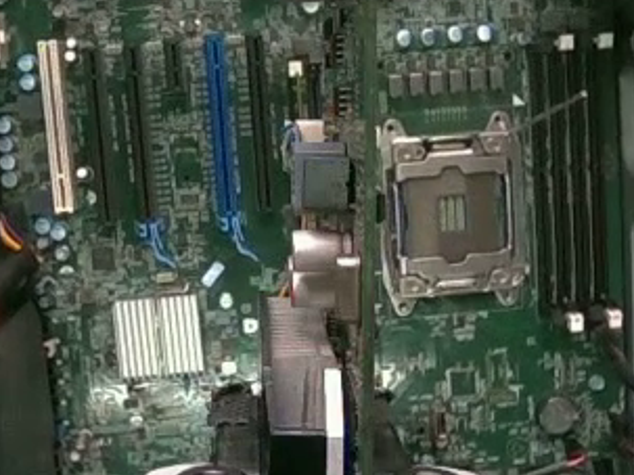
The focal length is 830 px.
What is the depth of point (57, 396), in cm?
43.1
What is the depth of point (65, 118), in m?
0.411
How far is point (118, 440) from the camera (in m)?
0.435
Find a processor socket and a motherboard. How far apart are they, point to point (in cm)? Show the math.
Processor socket: at (450, 185), depth ≈ 42.7 cm
Motherboard: at (180, 126), depth ≈ 42.1 cm
Difference in the image plane ≈ 14.2 cm
Depth difference = 42.7 − 42.1 = 0.6 cm
Distance = √(difference in the image plane² + depth difference²) = √(14.2² + 0.6²) = 14.2 cm
